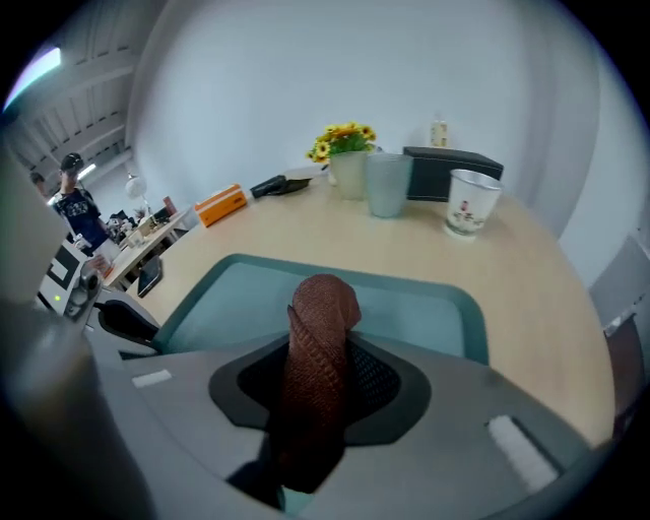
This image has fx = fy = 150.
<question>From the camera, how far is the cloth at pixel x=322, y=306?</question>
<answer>about 3.9 inches</answer>
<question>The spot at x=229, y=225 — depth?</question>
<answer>about 14.4 inches</answer>
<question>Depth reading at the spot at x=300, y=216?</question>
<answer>about 12.4 inches</answer>
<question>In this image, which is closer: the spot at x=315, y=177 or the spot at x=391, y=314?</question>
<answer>the spot at x=391, y=314</answer>
